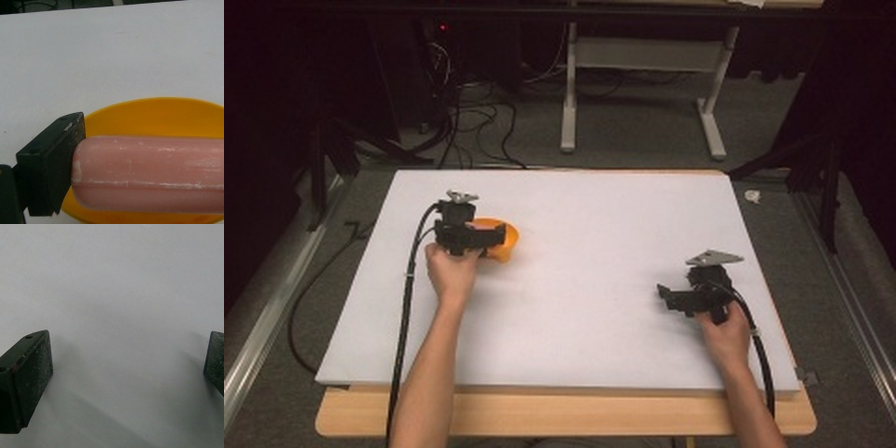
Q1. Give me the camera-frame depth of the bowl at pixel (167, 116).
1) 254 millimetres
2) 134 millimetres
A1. 2

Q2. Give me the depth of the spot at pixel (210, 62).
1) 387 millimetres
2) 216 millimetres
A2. 2

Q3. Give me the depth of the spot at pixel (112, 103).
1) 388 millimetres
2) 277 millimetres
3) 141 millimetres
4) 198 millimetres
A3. 4

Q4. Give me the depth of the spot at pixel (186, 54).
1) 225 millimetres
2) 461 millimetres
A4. 1

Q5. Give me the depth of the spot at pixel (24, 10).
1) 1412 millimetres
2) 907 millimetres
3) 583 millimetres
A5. 1

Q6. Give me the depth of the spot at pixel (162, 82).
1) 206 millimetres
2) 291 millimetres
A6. 1

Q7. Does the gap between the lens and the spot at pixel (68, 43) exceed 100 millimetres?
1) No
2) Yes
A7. 2

